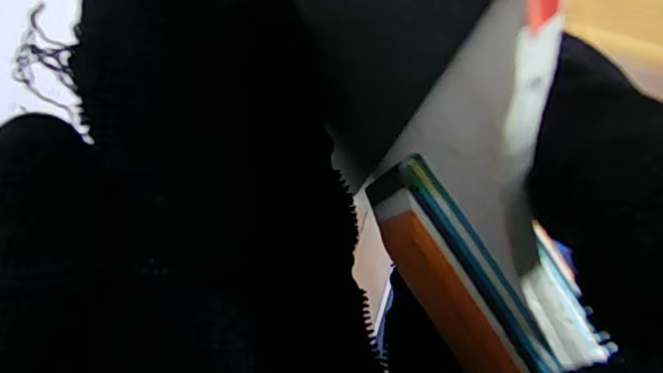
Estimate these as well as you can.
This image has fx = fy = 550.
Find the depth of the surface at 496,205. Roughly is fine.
0.08 meters
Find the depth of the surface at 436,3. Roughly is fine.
0.07 meters
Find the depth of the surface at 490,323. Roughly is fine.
0.09 meters
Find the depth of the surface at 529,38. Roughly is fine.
0.06 meters
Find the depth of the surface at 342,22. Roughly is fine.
0.09 meters
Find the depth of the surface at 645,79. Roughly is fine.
0.48 meters
